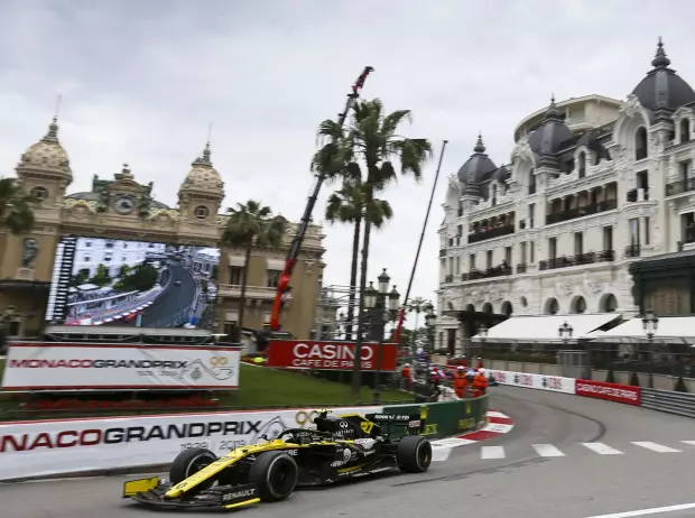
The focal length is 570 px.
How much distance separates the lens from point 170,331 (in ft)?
63.7

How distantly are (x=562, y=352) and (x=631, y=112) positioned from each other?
1690 cm

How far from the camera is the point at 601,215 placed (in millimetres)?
39438

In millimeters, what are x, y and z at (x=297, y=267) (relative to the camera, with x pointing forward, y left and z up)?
(52219, 4569, -770)

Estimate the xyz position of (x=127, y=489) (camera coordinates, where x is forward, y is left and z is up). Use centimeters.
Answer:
(816, 315, -330)

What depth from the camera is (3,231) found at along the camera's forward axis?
43.6m

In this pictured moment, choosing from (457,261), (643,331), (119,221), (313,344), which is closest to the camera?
(313,344)

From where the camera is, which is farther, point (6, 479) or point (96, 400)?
point (96, 400)

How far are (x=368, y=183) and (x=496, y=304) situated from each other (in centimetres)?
3029

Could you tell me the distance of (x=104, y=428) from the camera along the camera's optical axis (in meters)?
10.9

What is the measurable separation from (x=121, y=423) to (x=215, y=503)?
4.22 metres

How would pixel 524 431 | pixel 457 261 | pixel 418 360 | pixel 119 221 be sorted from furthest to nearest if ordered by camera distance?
pixel 457 261
pixel 119 221
pixel 418 360
pixel 524 431

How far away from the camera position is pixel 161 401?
16.5 meters

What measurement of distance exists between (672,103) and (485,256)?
19.4 meters

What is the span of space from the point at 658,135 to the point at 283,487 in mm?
36206

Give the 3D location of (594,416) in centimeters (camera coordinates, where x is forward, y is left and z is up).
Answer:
(2258, -979, -624)

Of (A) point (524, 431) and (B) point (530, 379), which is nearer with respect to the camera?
(A) point (524, 431)

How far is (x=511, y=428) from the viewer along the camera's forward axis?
1892 cm

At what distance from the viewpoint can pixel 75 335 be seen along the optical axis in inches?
767

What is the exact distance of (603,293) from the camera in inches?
1506

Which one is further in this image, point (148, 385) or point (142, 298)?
point (142, 298)

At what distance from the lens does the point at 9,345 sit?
13914mm

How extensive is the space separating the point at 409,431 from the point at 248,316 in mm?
39238
